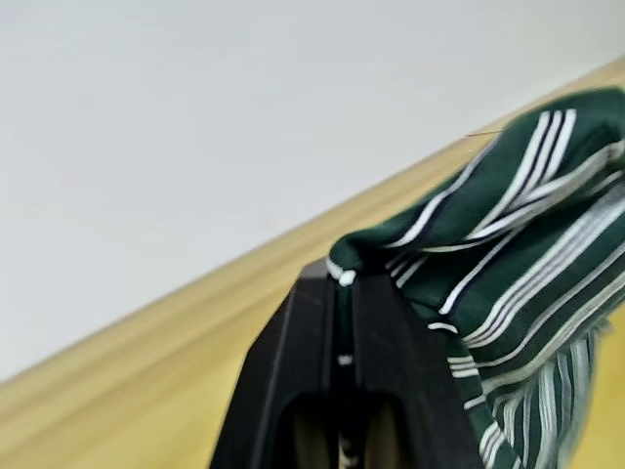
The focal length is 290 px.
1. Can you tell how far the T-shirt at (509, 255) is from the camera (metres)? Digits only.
0.088
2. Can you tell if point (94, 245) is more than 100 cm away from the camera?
No
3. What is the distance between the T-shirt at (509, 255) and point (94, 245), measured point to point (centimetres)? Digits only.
55.5
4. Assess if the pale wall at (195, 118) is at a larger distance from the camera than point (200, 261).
No
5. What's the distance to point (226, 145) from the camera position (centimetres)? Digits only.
49.7
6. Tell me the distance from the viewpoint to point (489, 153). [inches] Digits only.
3.1
